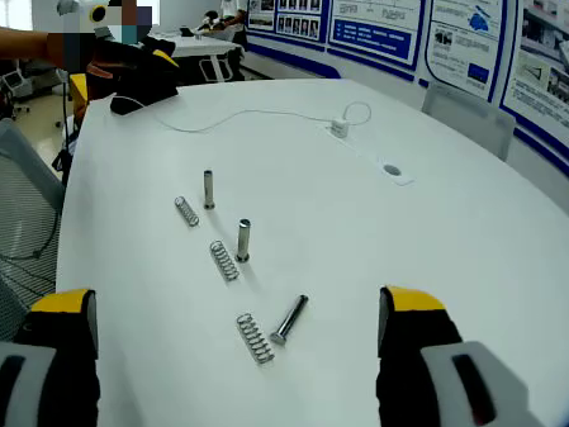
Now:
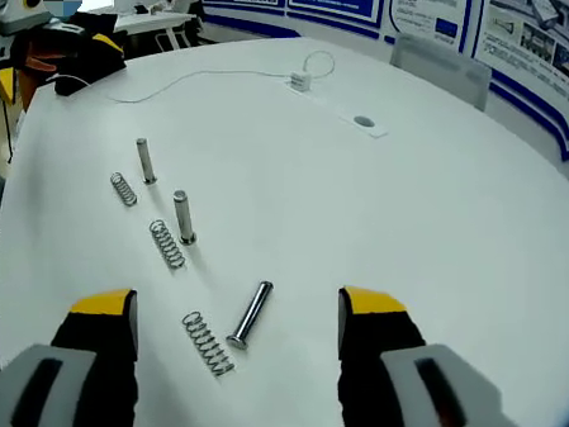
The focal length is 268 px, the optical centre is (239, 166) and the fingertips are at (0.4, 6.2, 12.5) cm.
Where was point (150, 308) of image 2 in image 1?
[207, 310]
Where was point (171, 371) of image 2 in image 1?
[224, 360]
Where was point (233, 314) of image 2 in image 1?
[276, 317]
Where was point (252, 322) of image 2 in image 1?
[291, 324]
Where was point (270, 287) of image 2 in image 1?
[306, 300]
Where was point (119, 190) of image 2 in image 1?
[183, 212]
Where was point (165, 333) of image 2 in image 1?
[220, 329]
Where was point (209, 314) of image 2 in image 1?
[257, 316]
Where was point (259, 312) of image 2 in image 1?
[296, 317]
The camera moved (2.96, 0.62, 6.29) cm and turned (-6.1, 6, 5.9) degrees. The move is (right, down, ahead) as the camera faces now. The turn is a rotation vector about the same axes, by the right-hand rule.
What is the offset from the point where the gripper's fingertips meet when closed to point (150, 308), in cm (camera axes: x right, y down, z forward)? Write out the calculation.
Same point in image 1: (207, 310)
Lens distortion: too large to triangulate
Depth by eye ≈ 18.4 cm
Right of the camera ≈ -7.1 cm
Down from the camera ≈ 11.4 cm
Offset = (right, down, depth) − fingertips = (-7.1, 11.4, 18.4) − (0.4, 6.2, 12.5) = (-7.5, 5.2, 5.9) cm
Between the fingers? no
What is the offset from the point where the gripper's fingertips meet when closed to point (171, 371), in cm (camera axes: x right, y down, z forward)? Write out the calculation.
Same point in image 1: (224, 360)
Lens distortion: too large to triangulate
Depth by eye ≈ 14.3 cm
Right of the camera ≈ -4.7 cm
Down from the camera ≈ 14.5 cm
Offset = (right, down, depth) − fingertips = (-4.7, 14.5, 14.3) − (0.4, 6.2, 12.5) = (-5.1, 8.3, 1.8) cm
Between the fingers? no
